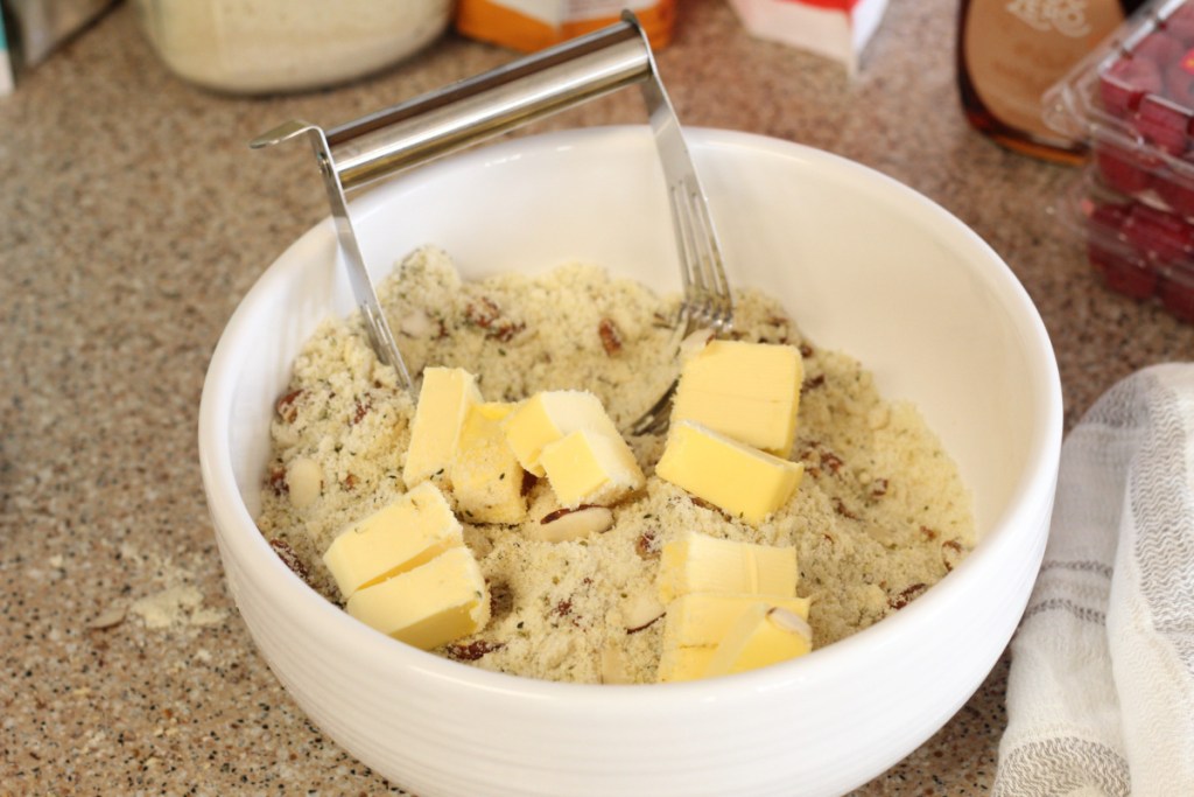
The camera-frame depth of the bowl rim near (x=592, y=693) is 49 centimeters.
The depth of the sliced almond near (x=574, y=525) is 58 centimeters.
